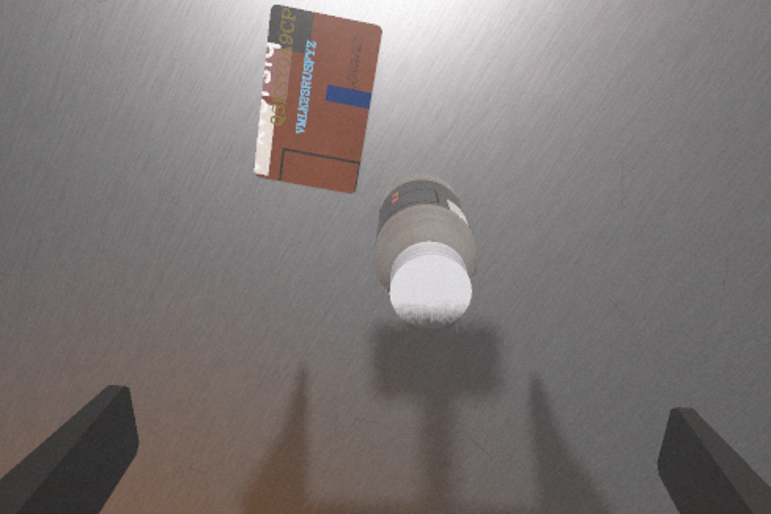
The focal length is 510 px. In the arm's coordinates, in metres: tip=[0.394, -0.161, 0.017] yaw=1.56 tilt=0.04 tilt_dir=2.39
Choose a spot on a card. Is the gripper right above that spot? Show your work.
Card: at (315, 98)
Where the gripper would land: (398, 237)
Gap right in the picture ≈ -0.044 m
Gap up in the picture ≈ 0.047 m
Picture right, in the arm's axes = (cos(yaw), sin(yaw)) = (cos(1.56), sin(1.56)) = (0.011, 1.000)
Picture up, in the arm's axes = (-sin(yaw), cos(yaw)) = (-1.000, 0.011)
Move = gap right × picture right + gap up × picture up = -0.044 × (0.011, 1.000) + 0.047 × (-1.000, 0.011) = (-0.047, -0.043) m
Goal = tip + move = (0.394, -0.161) + (-0.047, -0.043) = (0.347, -0.204) m
Distance to move = √((-0.047)² + (-0.043)²) = 0.064 m
Lined up (within 0.02 m)? 0.064 ≥ 0.02, so no
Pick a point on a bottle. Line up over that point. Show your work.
Bottle: at (425, 250)
Where the gripper would land: (398, 237)
Gap right in the picture ≈ 0.010 m
Gap up in the picture ≈ 0.002 m
Picture right, in the arm's axes = (cos(yaw), sin(yaw)) = (cos(1.56), sin(1.56)) = (0.011, 1.000)
Picture up, in the arm's axes = (-sin(yaw), cos(yaw)) = (-1.000, 0.011)
Move = gap right × picture right + gap up × picture up = 0.010 × (0.011, 1.000) + 0.002 × (-1.000, 0.011) = (-0.002, 0.010) m
Goal = tip + move = (0.394, -0.161) + (-0.002, 0.010) = (0.392, -0.151) m
Distance to move = √((-0.002)² + 0.010²) = 0.010 m
Lined up to begin with (within 0.02 m)? 0.010 < 0.02, so yes
